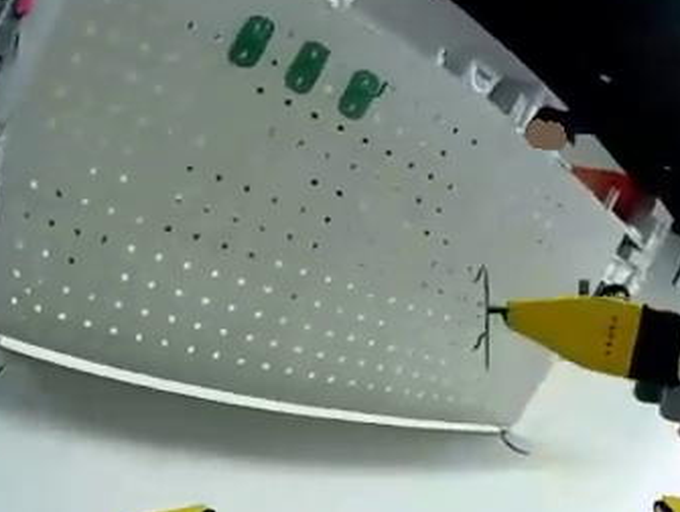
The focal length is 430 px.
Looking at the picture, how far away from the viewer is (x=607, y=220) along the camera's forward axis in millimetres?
514

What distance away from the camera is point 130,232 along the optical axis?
32.9cm

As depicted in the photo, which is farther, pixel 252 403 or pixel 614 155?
pixel 614 155

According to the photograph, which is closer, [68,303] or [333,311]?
[68,303]

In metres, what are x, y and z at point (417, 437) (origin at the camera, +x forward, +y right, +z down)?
(0.485, 0.089, 0.221)

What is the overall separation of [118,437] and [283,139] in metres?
0.276

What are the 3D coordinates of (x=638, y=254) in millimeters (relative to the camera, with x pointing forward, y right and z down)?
(3886, 3223, -96)

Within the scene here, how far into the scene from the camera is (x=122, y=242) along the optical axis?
0.329 metres

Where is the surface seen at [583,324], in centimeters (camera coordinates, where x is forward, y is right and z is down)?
(12.6, 8.1, 2.2)

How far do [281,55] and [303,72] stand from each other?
0.024 meters

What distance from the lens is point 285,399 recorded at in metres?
0.434

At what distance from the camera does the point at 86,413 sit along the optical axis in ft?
0.983

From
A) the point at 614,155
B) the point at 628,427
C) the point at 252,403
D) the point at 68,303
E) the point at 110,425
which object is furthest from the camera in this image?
the point at 614,155

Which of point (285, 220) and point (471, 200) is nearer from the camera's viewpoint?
point (285, 220)

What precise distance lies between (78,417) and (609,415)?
45.10 inches

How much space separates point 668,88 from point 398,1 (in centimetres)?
208.1

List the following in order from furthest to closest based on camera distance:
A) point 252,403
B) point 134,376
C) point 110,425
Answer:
point 252,403, point 134,376, point 110,425

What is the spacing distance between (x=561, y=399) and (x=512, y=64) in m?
3.080

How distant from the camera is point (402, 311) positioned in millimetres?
447

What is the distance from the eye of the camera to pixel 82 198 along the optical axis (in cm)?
30.5

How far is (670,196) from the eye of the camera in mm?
3624

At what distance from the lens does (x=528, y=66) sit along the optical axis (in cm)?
311.2

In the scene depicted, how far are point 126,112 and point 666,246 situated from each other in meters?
5.578
